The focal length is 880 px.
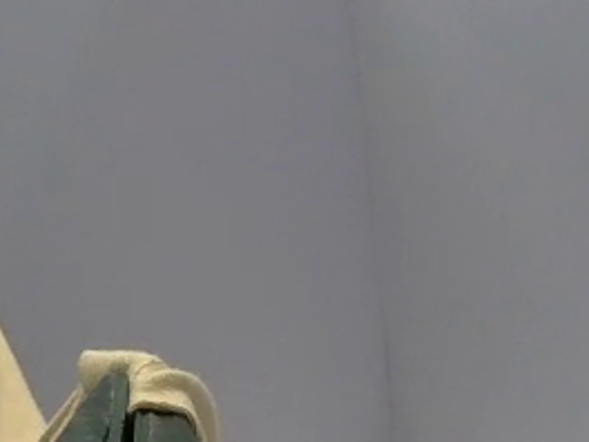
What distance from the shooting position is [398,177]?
3.763 ft

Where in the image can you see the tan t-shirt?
(163,385)

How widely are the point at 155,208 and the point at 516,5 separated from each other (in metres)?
0.43

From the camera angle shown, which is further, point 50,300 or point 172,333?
point 172,333

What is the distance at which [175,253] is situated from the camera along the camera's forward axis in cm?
102.1

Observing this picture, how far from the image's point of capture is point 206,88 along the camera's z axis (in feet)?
3.35

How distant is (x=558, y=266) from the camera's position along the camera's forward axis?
3.251 feet

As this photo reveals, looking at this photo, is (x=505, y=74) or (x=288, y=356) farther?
(x=288, y=356)

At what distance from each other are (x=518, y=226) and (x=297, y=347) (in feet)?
1.07

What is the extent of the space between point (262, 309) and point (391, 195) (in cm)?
22.5

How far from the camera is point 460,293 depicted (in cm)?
111.6

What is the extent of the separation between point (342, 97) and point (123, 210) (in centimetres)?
34.2

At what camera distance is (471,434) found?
3.836ft

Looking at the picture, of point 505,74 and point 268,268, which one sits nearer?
point 505,74

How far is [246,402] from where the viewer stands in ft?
3.69

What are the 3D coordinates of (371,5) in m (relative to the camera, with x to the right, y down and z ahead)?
(0.089, -0.259, 1.102)

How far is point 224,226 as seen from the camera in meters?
1.06

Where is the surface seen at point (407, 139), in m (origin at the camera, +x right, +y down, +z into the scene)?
(0.135, -0.099, 1.118)
